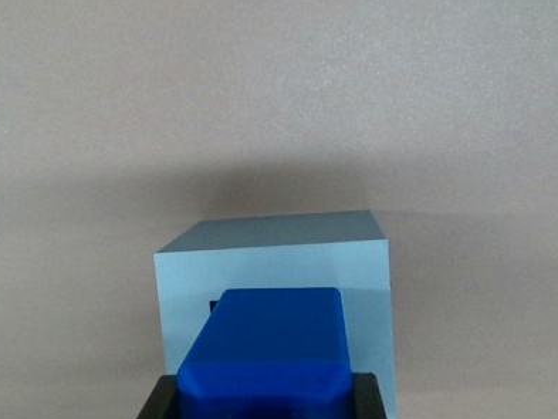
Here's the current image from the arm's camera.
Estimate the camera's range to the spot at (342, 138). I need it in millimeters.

The spot at (342, 138) sits about 276 mm away.

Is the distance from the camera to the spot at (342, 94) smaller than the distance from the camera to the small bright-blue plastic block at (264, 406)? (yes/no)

no

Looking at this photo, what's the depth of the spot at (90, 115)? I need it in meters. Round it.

The camera is 0.29 m from the spot at (90, 115).

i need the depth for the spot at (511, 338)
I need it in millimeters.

Roughly 284 mm from the viewpoint.

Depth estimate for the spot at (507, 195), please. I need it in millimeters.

Maybe 273 mm.

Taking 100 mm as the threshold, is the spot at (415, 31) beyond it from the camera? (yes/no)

yes

